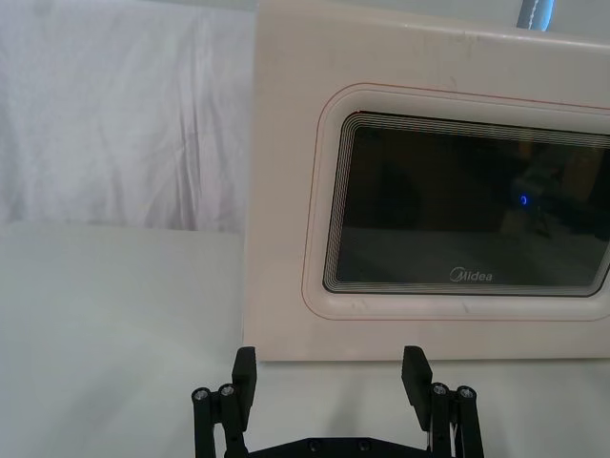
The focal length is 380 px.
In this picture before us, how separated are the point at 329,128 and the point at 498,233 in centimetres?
15.1

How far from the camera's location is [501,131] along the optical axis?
0.242 m

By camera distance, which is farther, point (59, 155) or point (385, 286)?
point (59, 155)

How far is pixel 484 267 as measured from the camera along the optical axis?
0.940ft

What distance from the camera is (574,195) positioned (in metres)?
0.271

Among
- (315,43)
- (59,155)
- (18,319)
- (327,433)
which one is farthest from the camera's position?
(59,155)

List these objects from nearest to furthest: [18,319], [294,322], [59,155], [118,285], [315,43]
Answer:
[315,43] → [294,322] → [18,319] → [118,285] → [59,155]

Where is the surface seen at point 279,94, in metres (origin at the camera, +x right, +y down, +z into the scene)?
(-0.016, -0.076, 0.213)

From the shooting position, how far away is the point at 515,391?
0.969ft

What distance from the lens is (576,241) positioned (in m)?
0.288

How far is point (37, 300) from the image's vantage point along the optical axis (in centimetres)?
36.5

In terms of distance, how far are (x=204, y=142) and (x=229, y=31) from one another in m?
0.162

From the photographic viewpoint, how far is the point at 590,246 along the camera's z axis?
0.291 m

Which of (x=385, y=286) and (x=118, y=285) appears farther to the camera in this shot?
(x=118, y=285)

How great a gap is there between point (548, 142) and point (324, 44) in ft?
0.537

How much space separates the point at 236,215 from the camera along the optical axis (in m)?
0.628

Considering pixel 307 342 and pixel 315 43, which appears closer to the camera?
pixel 315 43

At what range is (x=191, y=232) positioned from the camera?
55.9cm

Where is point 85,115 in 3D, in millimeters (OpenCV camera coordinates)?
(-332, -170, 559)

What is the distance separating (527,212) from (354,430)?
0.197 metres

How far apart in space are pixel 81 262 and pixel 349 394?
34.8 cm

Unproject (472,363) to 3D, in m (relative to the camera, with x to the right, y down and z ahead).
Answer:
(0.141, 0.114, 0.321)

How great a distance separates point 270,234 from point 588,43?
226mm
